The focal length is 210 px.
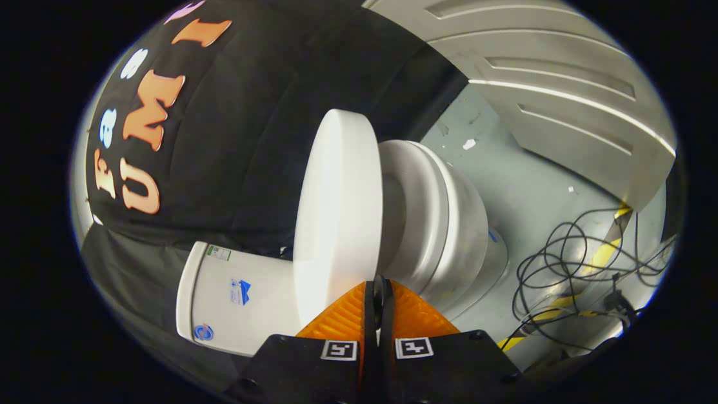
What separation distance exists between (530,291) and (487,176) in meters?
0.54

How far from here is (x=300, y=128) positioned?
962mm

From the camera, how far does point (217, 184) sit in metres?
0.96

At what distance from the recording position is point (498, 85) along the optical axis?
273mm

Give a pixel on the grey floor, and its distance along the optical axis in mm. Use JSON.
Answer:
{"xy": [526, 177], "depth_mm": 559}

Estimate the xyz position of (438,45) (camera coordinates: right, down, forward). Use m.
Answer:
(0.143, -0.341, 0.258)

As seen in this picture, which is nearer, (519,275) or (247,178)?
(519,275)

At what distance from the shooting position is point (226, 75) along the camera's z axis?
2.054ft

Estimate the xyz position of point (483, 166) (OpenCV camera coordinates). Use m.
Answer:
(0.522, -0.167, 0.751)

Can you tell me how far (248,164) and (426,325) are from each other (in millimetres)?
1130

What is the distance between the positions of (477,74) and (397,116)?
853 mm

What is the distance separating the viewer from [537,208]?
0.48m

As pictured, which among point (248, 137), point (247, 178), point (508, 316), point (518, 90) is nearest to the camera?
point (518, 90)

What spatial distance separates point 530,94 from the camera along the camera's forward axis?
0.22 m

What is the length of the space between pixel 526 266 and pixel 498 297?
0.14 metres

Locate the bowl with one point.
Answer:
(471, 242)

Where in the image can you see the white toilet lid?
(339, 216)

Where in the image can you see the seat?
(426, 204)

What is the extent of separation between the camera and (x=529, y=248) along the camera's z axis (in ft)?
1.52

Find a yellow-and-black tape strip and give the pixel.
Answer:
(597, 255)

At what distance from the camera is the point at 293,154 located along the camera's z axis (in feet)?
3.44

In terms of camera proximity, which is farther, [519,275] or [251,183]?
[251,183]

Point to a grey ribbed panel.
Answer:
(538, 74)
